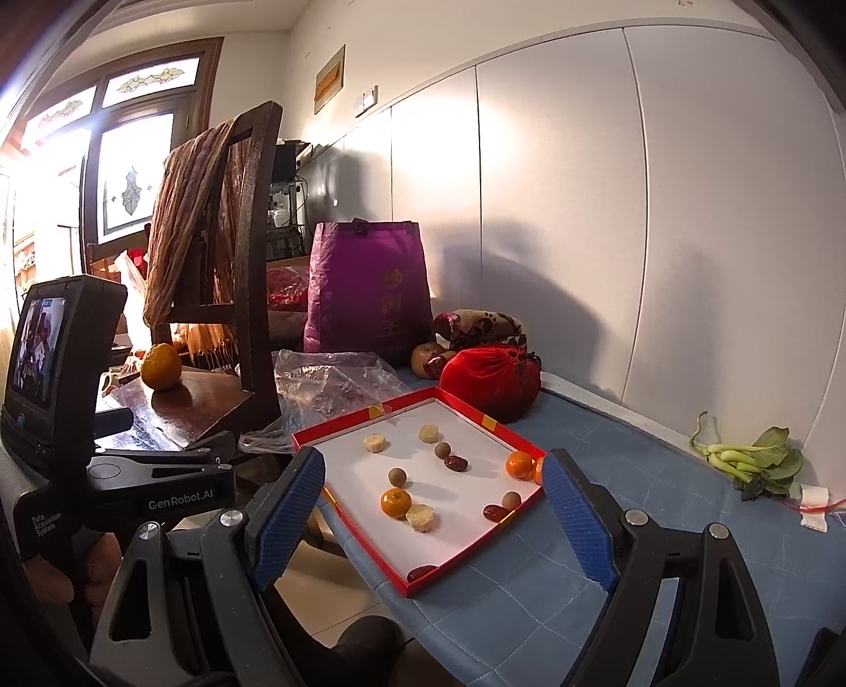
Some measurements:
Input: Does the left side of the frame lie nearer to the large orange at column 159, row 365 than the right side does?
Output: yes
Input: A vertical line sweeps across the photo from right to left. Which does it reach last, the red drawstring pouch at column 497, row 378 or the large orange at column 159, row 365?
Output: the large orange
